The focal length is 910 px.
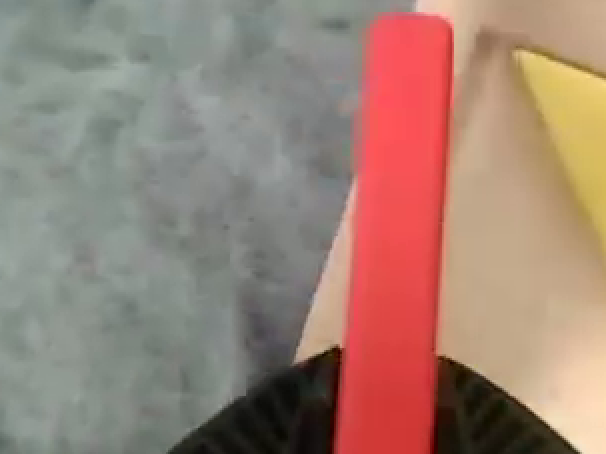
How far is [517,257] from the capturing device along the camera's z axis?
0.14m

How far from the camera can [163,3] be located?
137 mm

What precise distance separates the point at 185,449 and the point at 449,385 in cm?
3.5

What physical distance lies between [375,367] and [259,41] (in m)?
0.06

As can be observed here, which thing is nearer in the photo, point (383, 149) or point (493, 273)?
point (383, 149)

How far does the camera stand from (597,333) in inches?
5.41

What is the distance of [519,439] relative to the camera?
10.6cm

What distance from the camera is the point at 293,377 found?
118 mm

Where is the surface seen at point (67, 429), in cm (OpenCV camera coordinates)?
(-4.1, 3.5, 16.4)

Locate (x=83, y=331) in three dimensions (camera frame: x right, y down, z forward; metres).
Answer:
(-0.036, 0.017, 0.158)

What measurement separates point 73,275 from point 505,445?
0.264 ft

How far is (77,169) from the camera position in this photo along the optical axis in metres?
0.15

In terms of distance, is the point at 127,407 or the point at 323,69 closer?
the point at 323,69

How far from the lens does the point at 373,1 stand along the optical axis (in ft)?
0.43

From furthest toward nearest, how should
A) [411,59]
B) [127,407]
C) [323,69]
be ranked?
1. [127,407]
2. [323,69]
3. [411,59]

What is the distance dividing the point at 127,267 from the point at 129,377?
0.066ft

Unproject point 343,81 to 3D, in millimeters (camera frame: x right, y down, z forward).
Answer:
(6, -22, 136)

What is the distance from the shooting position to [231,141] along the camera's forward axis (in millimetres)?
142

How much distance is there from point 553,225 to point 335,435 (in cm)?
5.0

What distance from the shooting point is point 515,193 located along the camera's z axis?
13.3cm

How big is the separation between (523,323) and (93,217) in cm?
7.1

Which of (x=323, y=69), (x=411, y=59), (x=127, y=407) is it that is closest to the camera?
(x=411, y=59)

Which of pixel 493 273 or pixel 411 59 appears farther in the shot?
pixel 493 273
